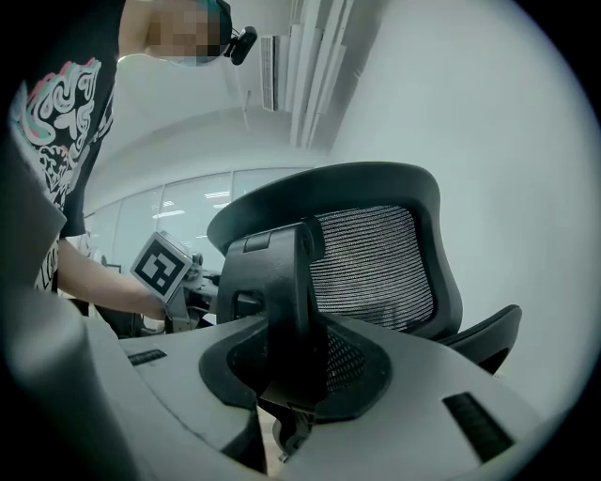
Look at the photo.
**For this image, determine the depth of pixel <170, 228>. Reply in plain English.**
I'd estimate 1.37 meters.

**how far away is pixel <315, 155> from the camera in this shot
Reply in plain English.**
1.78 meters.

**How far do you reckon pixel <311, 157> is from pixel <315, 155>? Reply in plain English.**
My estimate is 0.08 meters.

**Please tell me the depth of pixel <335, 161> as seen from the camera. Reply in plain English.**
I'd estimate 1.67 meters.

